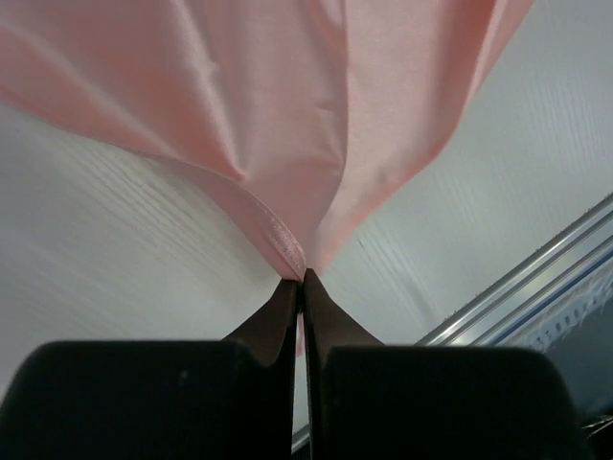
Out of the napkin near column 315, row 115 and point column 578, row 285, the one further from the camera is point column 578, row 285.
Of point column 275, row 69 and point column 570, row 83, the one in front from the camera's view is point column 275, row 69.
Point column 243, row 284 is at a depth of 0.22 m.
